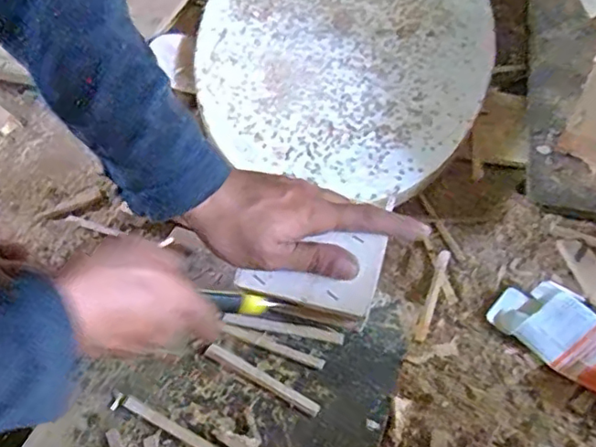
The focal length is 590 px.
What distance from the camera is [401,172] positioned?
21.57 inches

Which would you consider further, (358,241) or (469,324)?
(469,324)

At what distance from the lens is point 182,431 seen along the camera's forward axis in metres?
0.382

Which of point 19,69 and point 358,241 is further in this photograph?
point 19,69

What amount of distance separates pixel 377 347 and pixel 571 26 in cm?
51.1

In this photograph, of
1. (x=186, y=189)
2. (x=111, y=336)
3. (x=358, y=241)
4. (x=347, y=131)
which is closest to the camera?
(x=111, y=336)

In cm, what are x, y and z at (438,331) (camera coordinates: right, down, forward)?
(11.0, 8.7, 47.3)

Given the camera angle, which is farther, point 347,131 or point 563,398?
point 347,131

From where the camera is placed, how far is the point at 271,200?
0.395 m

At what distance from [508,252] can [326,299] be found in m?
0.199

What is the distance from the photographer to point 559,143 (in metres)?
0.602

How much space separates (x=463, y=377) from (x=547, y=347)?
7.1 centimetres

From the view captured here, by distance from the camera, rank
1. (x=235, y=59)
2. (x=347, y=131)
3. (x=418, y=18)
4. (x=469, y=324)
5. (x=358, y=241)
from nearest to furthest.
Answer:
(x=358, y=241) → (x=469, y=324) → (x=347, y=131) → (x=235, y=59) → (x=418, y=18)

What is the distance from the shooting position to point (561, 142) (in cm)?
60.0

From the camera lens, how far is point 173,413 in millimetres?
392

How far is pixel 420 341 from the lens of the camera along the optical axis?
1.527 ft

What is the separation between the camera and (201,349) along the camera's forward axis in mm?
426

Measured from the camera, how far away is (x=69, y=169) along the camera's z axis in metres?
0.587

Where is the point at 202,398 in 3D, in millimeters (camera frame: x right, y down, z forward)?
(-68, 123, 402)

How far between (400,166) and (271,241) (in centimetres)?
20.0

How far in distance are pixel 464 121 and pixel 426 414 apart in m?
0.312

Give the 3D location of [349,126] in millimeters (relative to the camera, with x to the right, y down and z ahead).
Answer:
(48, -92, 587)

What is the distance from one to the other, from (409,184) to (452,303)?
0.379 ft
